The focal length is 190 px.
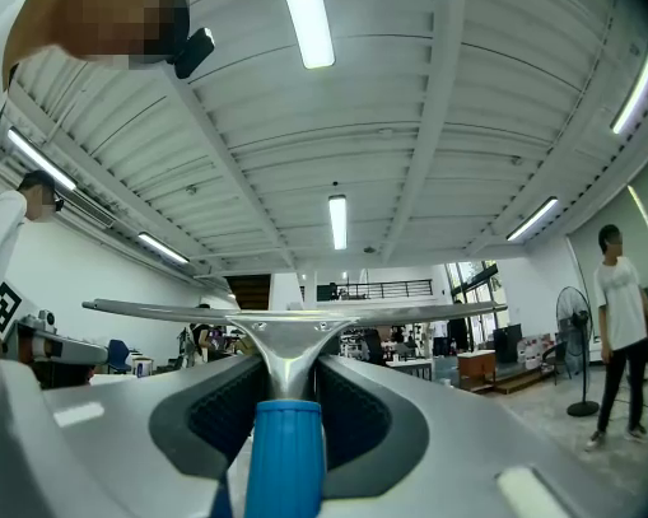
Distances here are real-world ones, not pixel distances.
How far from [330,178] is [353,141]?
1.642 feet

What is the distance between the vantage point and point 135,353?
2.661 m

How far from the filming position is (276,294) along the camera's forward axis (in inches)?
163.67

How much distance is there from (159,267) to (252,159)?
3.713m

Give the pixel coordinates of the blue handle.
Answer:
(281,453)

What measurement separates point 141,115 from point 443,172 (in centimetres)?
309.2

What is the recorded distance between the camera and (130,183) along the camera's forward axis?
1.687m

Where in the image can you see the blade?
(293, 311)

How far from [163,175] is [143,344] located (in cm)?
393.0

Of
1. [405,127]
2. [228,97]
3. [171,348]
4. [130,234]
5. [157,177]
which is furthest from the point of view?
[171,348]

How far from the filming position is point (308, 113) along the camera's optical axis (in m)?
1.379

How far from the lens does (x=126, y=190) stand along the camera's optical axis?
1746 mm

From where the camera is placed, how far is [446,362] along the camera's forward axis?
146.70 inches

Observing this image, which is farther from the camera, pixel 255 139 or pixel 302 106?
pixel 255 139

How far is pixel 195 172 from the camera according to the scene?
1.773 m

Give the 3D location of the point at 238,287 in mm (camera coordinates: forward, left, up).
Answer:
(4682, 2219, -734)

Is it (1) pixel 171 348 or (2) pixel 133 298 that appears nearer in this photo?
(2) pixel 133 298

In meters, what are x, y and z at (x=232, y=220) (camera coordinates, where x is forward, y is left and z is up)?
(2.694, 1.379, 0.596)

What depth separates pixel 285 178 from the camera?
2024mm
